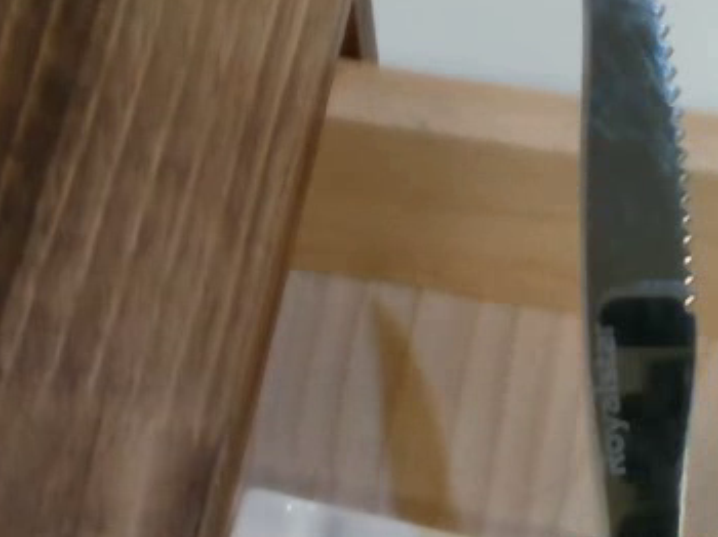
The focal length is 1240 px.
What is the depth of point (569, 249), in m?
0.323
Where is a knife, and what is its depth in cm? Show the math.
Location: (632, 181)
Opposite edges: (586, 262), (690, 259)
Span in pixels = √((690 − 586)² + (262 − 259)²) = 104 px
Real span ≈ 1.3 cm
Depth = focal length × real span / span in pixels = 1240 × 1.3 / 104 = 15.5 cm
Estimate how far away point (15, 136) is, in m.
0.258
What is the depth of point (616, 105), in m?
0.161
